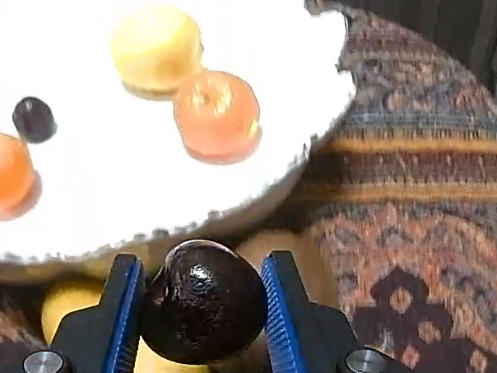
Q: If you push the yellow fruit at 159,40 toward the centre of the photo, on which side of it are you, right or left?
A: Left.
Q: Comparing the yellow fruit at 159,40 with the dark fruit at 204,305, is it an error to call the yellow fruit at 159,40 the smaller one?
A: Yes.
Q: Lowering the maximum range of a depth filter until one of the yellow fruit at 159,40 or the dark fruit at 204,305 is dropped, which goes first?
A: The yellow fruit.
